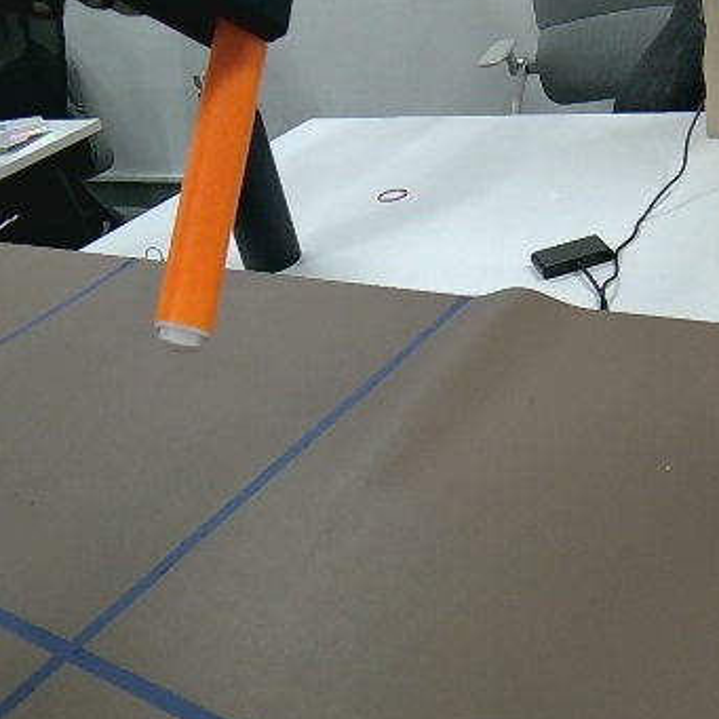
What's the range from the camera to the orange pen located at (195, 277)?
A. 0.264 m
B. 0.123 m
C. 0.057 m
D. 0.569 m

A

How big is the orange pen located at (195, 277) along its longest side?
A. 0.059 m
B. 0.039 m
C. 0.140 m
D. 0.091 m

D

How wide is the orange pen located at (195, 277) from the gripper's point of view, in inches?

0.6 in

